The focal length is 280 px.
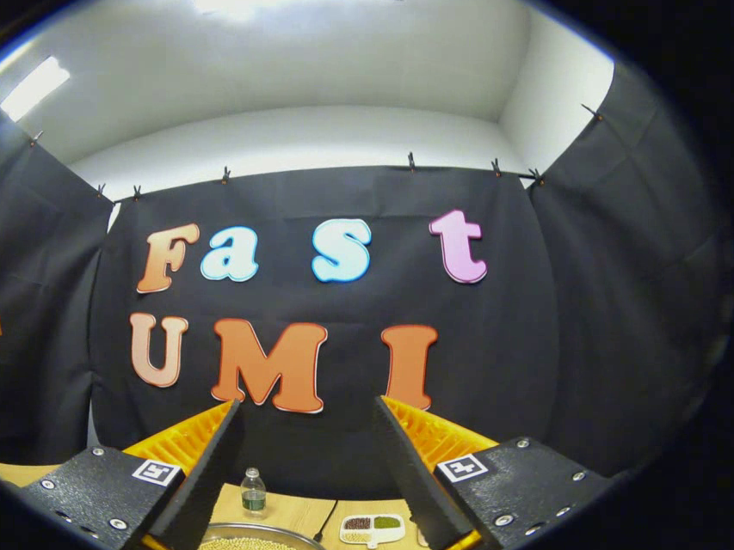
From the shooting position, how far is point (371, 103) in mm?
1967

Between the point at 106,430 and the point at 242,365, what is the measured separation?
81.0 cm

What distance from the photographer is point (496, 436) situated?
658mm

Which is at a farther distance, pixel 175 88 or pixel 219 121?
pixel 219 121

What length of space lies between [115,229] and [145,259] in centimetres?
32.8

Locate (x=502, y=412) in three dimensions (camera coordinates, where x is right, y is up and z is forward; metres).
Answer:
(0.453, -0.463, 0.678)

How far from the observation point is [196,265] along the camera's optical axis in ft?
2.571

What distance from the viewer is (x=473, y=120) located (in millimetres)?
2015

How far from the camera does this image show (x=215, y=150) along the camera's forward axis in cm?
165.9

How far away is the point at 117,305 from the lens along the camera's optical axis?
71.1 centimetres

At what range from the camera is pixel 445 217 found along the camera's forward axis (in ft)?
2.817

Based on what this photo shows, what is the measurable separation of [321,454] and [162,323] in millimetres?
710

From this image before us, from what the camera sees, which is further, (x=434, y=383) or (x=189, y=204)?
(x=189, y=204)

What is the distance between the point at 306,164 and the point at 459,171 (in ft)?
3.686

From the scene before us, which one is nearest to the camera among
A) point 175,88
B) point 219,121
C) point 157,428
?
point 157,428

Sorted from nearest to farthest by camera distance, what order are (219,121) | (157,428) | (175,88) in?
(157,428)
(175,88)
(219,121)

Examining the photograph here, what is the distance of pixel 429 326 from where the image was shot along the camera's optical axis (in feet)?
2.489

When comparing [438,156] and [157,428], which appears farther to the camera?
[438,156]

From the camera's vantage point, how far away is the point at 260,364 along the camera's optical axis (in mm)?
707

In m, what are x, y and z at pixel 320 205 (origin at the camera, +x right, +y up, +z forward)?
(-0.146, 0.259, 0.870)

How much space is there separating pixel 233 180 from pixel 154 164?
148.3cm

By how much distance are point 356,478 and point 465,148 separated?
7.690ft

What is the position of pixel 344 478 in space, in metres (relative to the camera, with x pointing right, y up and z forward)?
(-0.020, -0.707, 0.627)
